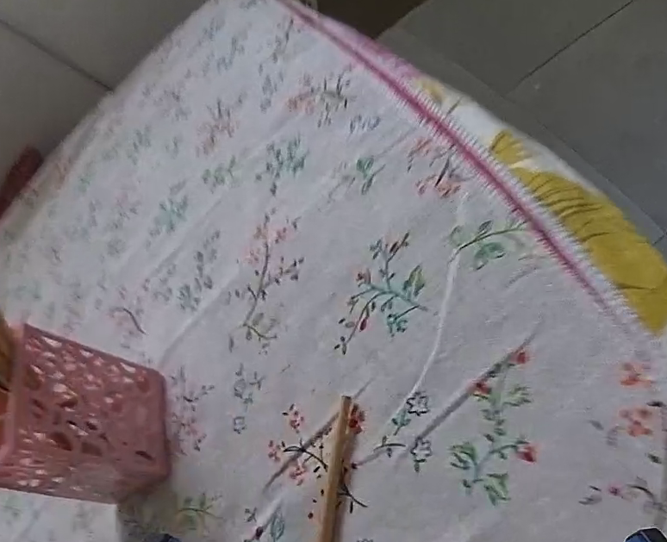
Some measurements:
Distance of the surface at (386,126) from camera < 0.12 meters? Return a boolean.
False

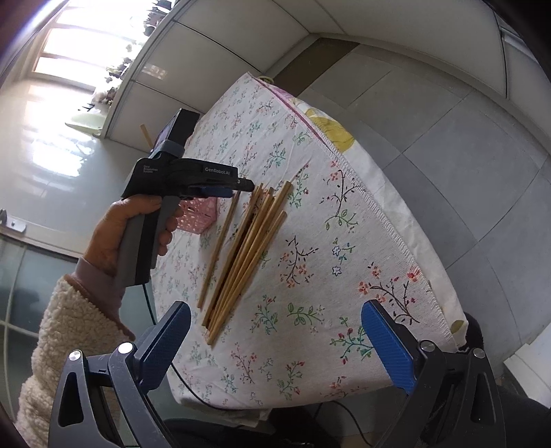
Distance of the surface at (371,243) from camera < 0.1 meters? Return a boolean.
False

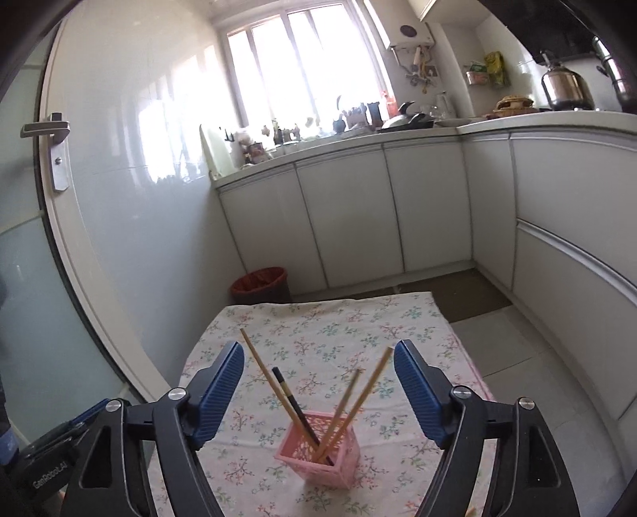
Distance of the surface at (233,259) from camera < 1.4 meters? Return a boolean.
True

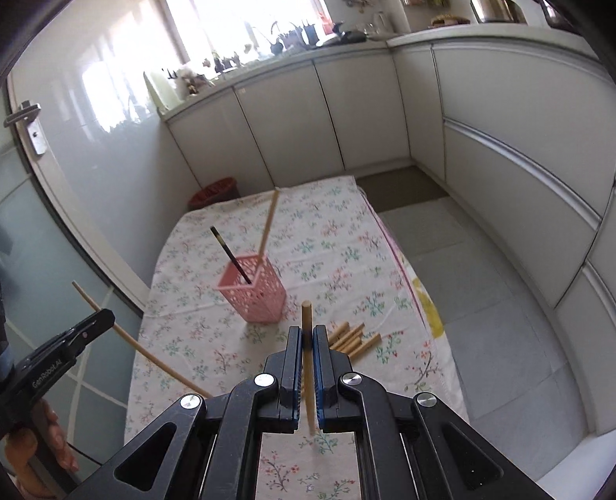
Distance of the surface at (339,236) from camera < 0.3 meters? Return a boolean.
False

